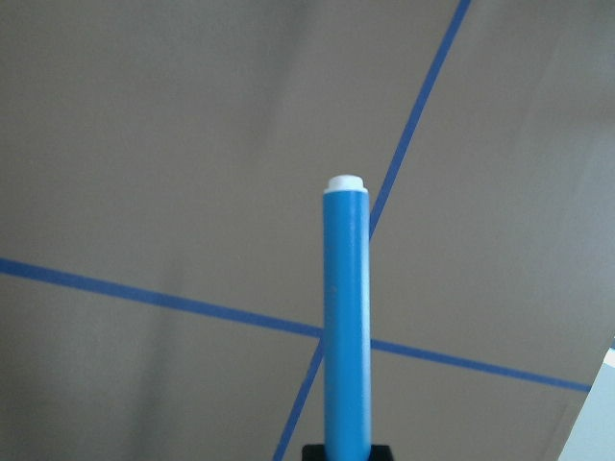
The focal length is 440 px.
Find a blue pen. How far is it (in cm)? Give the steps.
Location: (344, 199)
Endpoints: (324, 318), (368, 317)
Size in the image = sqrt((368 - 324)^2 + (318 - 317)^2) = 44 px
Physical size: about 1.3 cm
Depth = focal length * physical size / size in the image = 440 * 1.3 / 44 = 13.0 cm
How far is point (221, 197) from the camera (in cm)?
33.1
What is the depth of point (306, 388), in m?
0.401
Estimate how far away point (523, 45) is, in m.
0.406
